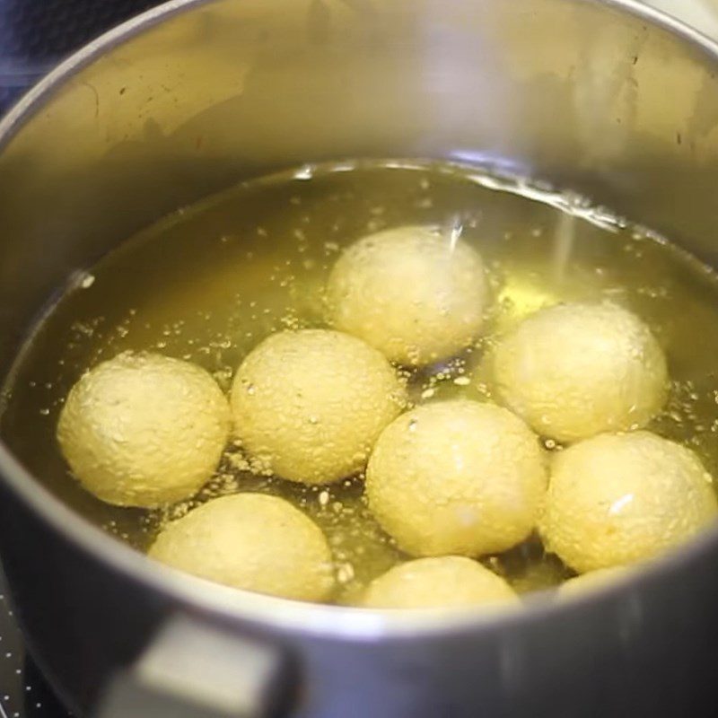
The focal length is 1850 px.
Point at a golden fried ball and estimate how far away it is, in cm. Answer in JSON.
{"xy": [249, 547], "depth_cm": 41.4}
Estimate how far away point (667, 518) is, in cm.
42.6
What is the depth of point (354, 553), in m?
0.45
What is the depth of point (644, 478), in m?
0.43
